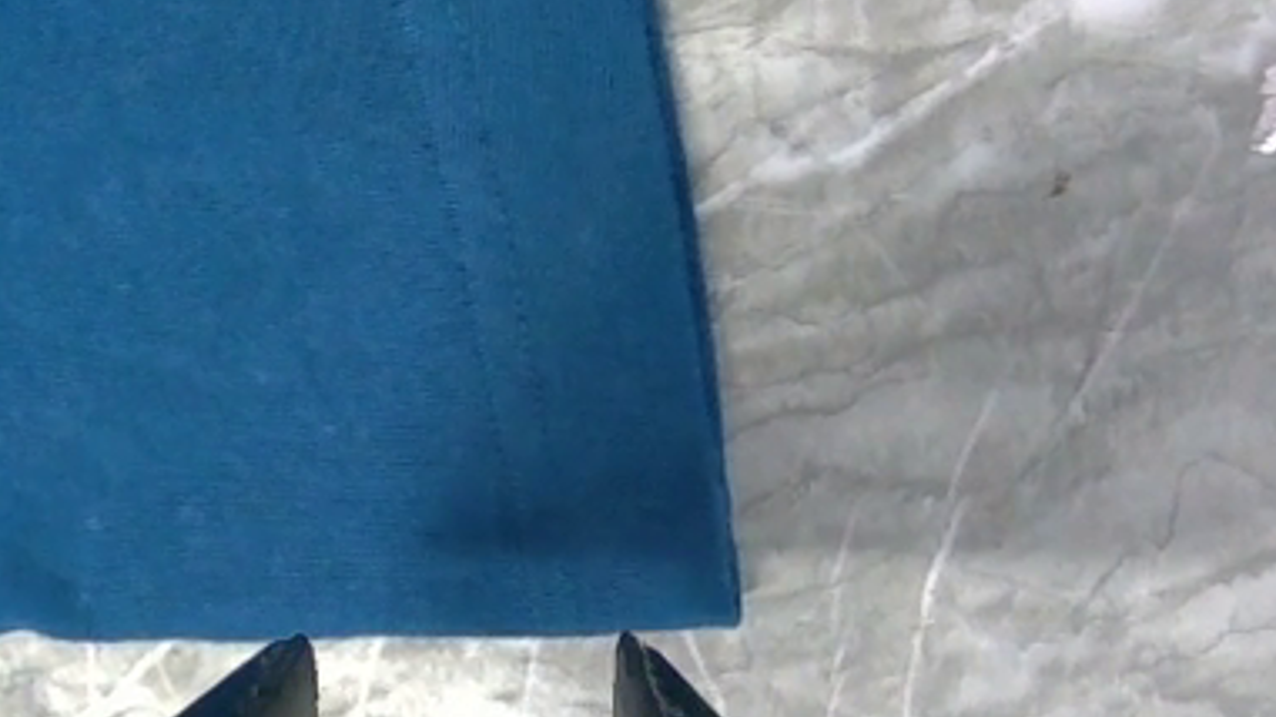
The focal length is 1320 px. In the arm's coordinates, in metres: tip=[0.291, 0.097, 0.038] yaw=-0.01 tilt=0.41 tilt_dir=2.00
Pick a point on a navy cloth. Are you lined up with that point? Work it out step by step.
Navy cloth: at (72, 179)
Where the gripper would land: (506, 554)
Gap right in the image ≈ -0.051 m
Gap up in the image ≈ 0.047 m
Image right, in the arm's axes = (cos(yaw), sin(yaw)) = (cos(-0.01), sin(-0.01)) = (1.000, -0.010)
Image up, in the arm's axes = (-sin(yaw), cos(yaw)) = (0.010, 1.000)
Move = gap right * image right + gap up * image up = -0.051 * (1.000, -0.010) + 0.047 * (0.010, 1.000) = (-0.051, 0.048) m
Goal = tip + move = (0.291, 0.097) + (-0.051, 0.048) = (0.240, 0.145) m
Length of the move = sqrt((-0.051)^2 + 0.048^2) = 0.070 m
Lined up (within 0.02 m)? 0.070 >= 0.02, so no
